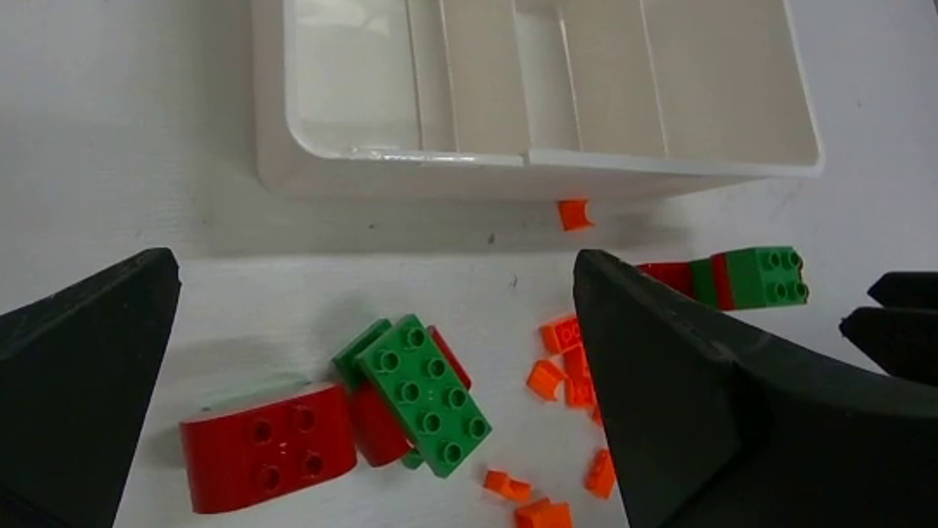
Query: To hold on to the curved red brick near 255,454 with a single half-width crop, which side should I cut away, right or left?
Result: right
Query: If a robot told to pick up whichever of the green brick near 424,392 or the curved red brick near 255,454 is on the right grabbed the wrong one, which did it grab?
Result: the curved red brick
